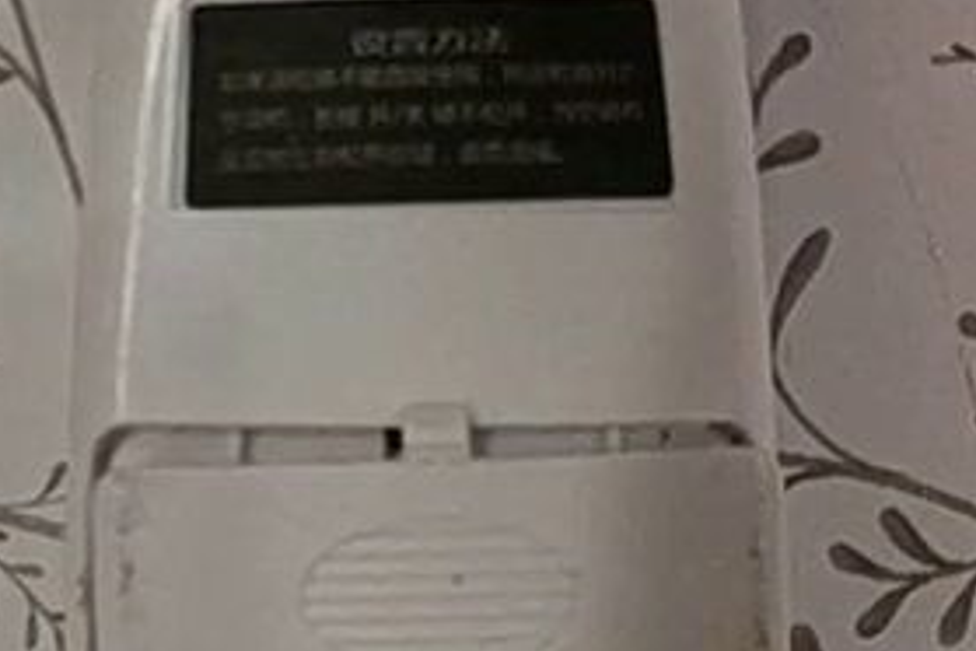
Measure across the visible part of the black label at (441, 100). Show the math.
Real span ≈ 3.6 cm
Opposite edges: (189, 105), (661, 97)
Span in pixels = √((661 - 189)² + (105 - 97)²) = 472 px
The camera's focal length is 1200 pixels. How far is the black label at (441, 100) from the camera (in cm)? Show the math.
Distance from the camera = focal length × real span / span in pixels = 1200 × 3.6 / 472 = 9.2 cm
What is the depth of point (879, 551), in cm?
10.7
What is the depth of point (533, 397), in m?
0.084
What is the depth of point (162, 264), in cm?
8.6
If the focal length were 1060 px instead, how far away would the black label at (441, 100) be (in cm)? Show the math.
Distance from the camera = focal length × real span / span in pixels = 1060 × 3.6 / 472 = 8.1 cm
